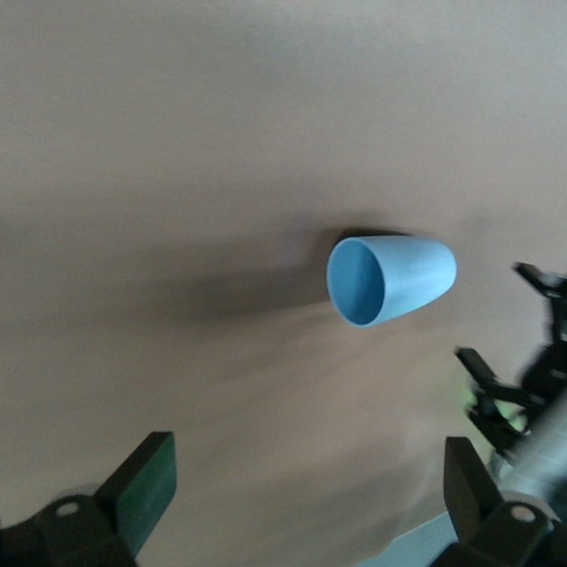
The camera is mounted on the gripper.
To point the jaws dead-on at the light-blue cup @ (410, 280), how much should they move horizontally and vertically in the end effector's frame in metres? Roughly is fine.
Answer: Right by 0.07 m, up by 0.05 m.
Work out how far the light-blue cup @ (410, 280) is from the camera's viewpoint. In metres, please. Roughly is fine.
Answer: 0.39 m.
